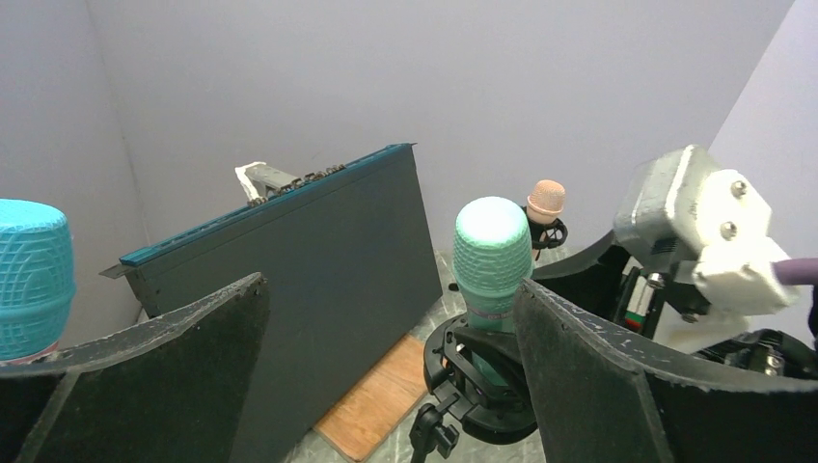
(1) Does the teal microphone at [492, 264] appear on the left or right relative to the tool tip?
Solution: right
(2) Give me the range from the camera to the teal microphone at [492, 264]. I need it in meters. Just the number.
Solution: 0.200
